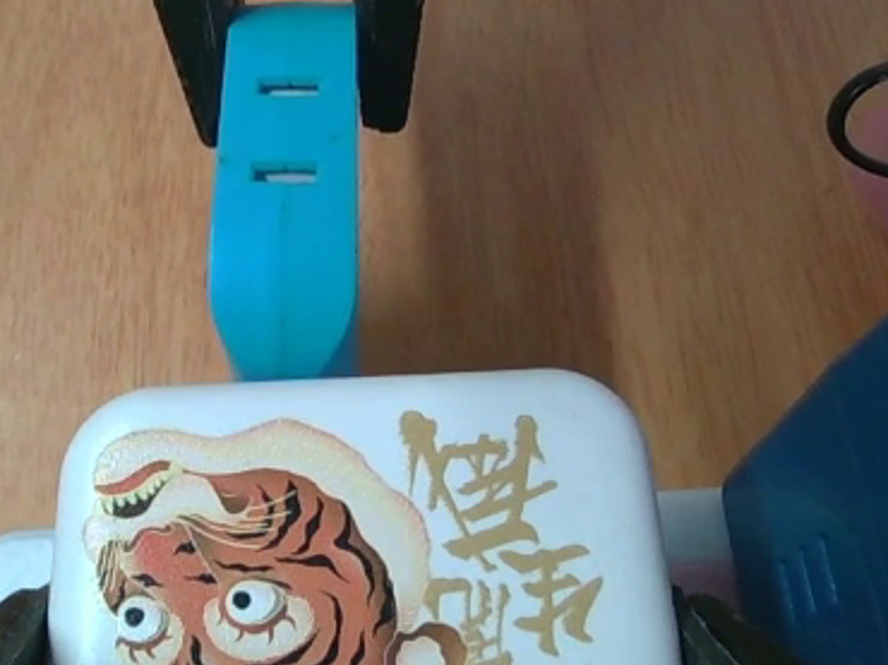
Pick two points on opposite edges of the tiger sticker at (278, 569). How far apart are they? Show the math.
Real span ≈ 2.8 cm
Edge pixels: (118, 623), (423, 522)
Span in the image = √((423 − 118)² + (623 − 522)²) = 321 px
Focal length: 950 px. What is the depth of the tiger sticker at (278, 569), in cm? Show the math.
Distance from the camera = focal length × real span ÷ span in the image = 950 × 2.8 ÷ 321 = 8.3 cm
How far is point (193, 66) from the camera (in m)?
0.121
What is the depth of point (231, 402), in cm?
8.9
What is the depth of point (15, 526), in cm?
17.5
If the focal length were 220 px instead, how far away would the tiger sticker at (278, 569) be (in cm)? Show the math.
Distance from the camera = focal length × real span ÷ span in the image = 220 × 2.8 ÷ 321 = 1.9 cm
